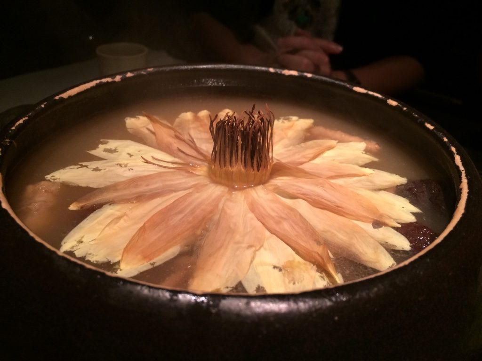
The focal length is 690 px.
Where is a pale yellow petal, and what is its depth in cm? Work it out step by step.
Position in the image: (141, 188)
Edges: (68, 207), (207, 178)
Apparent size = √((207 − 68)² + (207 − 178)²) = 142 px
True size ≈ 6.4 cm
Depth = focal length × true size ÷ apparent size = 690 × 6.4 ÷ 142 = 31.1 cm
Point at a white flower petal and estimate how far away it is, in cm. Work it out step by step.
Position in the image: (281, 270)
Edges: (252, 264), (327, 280)
Apparent size = √((327 − 252)² + (280 − 264)²) = 77 px
True size ≈ 3.1 cm
Depth = focal length × true size ÷ apparent size = 690 × 3.1 ÷ 77 = 27.8 cm
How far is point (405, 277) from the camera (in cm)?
24.1
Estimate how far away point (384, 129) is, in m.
0.384
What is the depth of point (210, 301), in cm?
23.0
